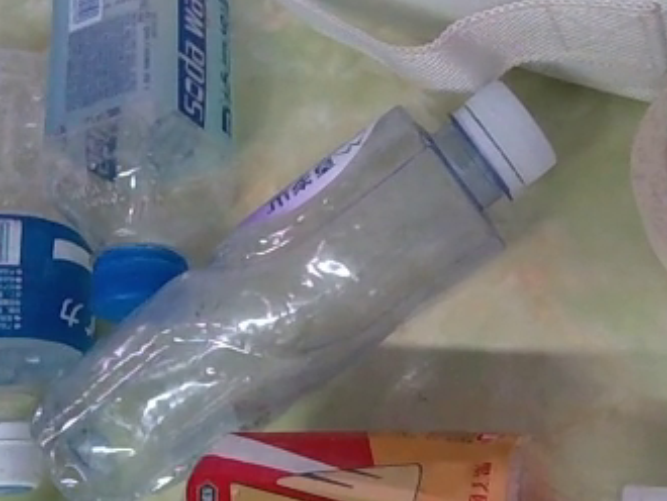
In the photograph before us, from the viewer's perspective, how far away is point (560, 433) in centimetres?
23.0

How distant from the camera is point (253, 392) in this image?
0.782 ft

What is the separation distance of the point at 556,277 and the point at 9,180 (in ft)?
0.645

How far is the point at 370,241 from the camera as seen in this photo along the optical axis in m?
0.223

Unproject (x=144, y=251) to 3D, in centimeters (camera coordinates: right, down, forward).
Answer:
(-6.3, 0.0, 27.6)

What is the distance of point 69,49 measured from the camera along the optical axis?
0.978ft

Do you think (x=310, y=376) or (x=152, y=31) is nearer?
(x=310, y=376)

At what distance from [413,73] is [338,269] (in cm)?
6.9

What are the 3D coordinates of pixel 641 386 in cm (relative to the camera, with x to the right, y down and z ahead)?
(9.1, 4.0, 22.3)

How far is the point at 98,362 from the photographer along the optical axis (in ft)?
0.841

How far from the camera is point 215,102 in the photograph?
30.5 cm

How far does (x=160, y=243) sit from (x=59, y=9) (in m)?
0.101

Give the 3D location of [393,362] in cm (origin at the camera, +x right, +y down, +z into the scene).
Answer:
(2.0, 3.7, 26.3)

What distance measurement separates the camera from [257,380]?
0.776 feet

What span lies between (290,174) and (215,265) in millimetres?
74

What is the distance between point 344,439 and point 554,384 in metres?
0.069

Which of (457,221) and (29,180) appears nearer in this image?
(457,221)

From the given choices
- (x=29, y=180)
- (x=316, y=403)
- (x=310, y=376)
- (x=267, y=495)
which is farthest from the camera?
(x=29, y=180)

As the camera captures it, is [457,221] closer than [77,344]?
Yes

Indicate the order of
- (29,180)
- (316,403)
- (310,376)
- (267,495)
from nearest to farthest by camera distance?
(267,495)
(310,376)
(316,403)
(29,180)

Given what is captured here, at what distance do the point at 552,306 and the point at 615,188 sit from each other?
43mm

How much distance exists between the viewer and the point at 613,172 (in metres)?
0.247

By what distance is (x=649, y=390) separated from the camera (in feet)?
0.727
